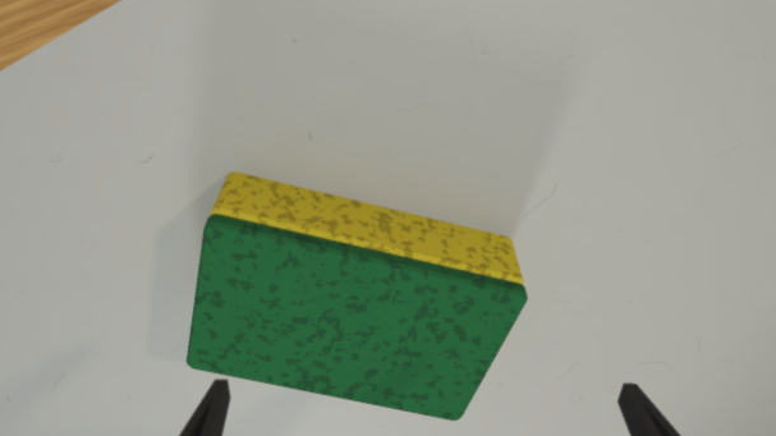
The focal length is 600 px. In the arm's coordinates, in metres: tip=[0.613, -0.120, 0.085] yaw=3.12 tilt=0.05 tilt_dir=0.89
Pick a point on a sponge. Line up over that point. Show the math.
Sponge: at (350, 298)
Going straight down, the gripper lands at: (414, 198)
Gap right in the image ≈ -0.021 m
Gap up in the image ≈ -0.017 m
Image right, in the arm's axes = (cos(yaw), sin(yaw)) = (cos(3.12), sin(3.12)) = (-1.000, 0.022)
Image up, in the arm's axes = (-sin(yaw), cos(yaw)) = (-0.022, -1.000)
Move = gap right * image right + gap up * image up = -0.021 * (-1.000, 0.022) + (-0.017) * (-0.022, -1.000) = (0.021, 0.017) m
Target = tip + move = (0.613, -0.120) + (0.021, 0.017) = (0.634, -0.103) m
Distance to move = sqrt(0.021^2 + 0.017^2) = 0.027 m
Lined up before the move (within 0.02 m)? 0.027 >= 0.02, so no
